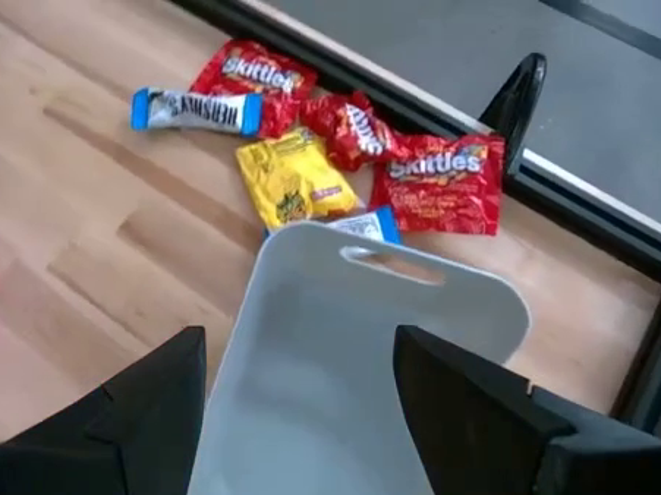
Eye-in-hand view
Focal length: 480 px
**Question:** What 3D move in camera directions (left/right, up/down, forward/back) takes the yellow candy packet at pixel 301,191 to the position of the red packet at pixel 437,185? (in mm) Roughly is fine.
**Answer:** right by 92, up by 4 and back by 3

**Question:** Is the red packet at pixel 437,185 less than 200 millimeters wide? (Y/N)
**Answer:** Y

